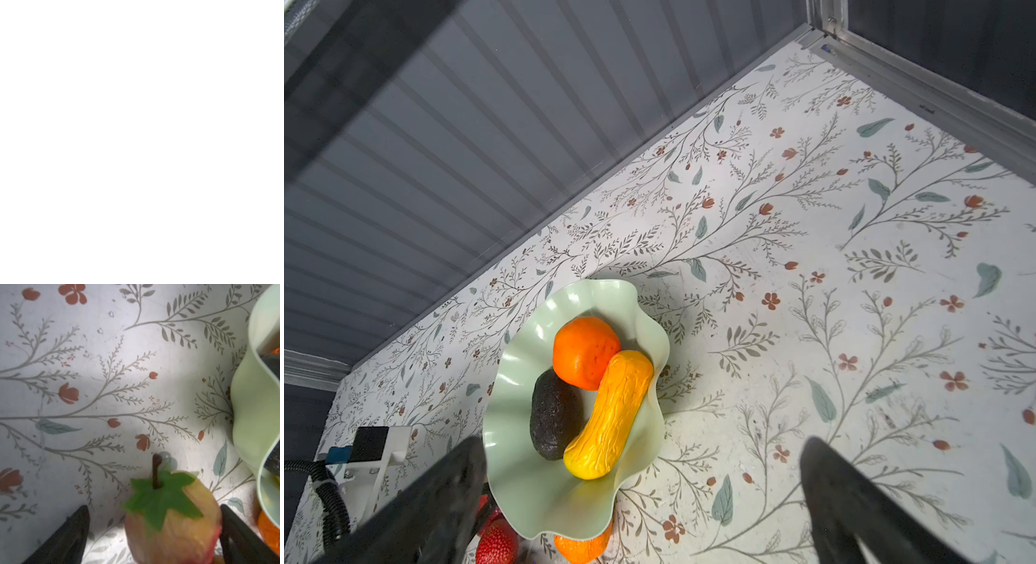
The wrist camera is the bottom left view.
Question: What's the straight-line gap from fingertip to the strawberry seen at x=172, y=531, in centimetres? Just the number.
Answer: 3.0

